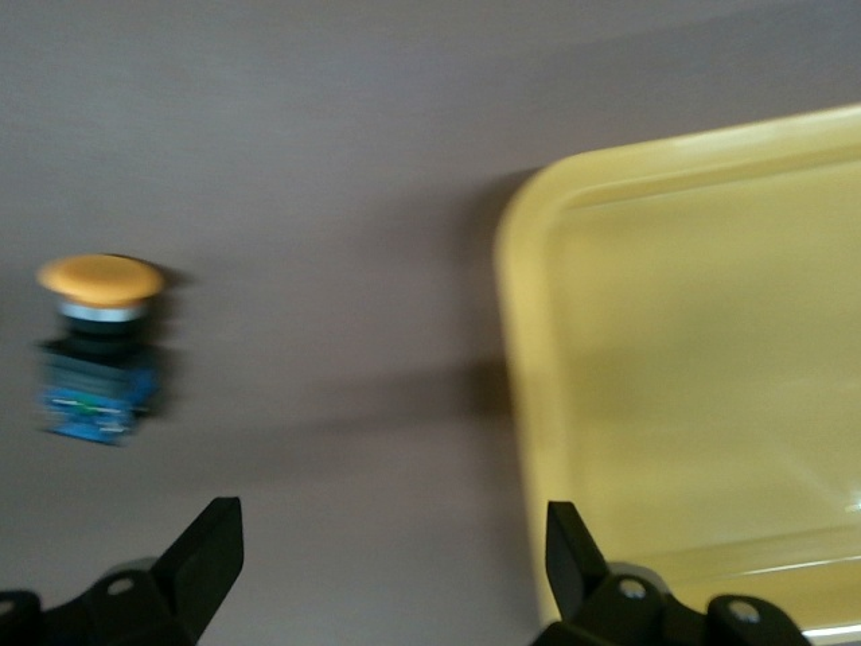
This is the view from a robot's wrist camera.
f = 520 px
### State whether the yellow tray at pixel (x=680, y=275) appears left or right of the gripper.
right

### What is the full left/right, up/down, forward/back move of the jaws toward the yellow cap at pixel (x=97, y=281) (cm)?
12.4 left / 7.1 up / 5.4 forward

### What's the z-distance of the yellow tray at pixel (x=680, y=275) from the camera (cm)? Number only.
23.7

### In the gripper's own coordinates, how far up or down is the yellow tray at pixel (x=680, y=275) from its approach axis (cm)?
7.4 up

